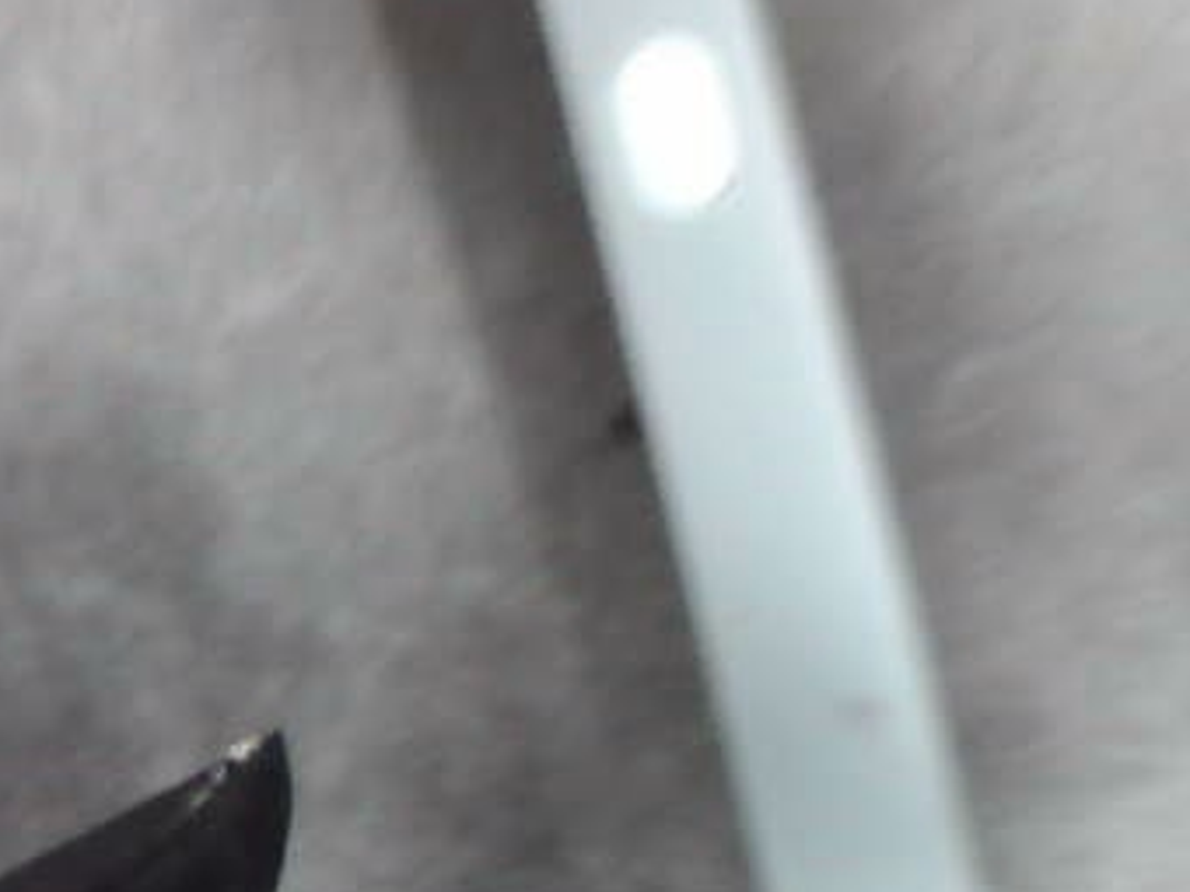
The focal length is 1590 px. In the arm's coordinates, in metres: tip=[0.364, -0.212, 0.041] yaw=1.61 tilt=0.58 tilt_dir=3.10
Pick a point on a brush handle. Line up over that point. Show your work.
Brush handle: at (754, 536)
Spot straight below the gripper: (818, 793)
Error right in the image ≈ -0.006 m
Error up in the image ≈ 0.026 m
Image right, in the arm's axes = (cos(yaw), sin(yaw)) = (cos(1.61), sin(1.61)) = (-0.039, 0.999)
Image up, in the arm's axes = (-sin(yaw), cos(yaw)) = (-0.999, -0.039)
Move = error right × image right + error up × image up = -0.006 × (-0.039, 0.999) + 0.026 × (-0.999, -0.039) = (-0.026, -0.007) m
New position = tip + move = (0.364, -0.212) + (-0.026, -0.007) = (0.338, -0.219) m
Distance to move = √((-0.026)² + (-0.007)²) = 0.027 m
Lined up before the move (within 0.02 m)? 0.027 ≥ 0.02, so no
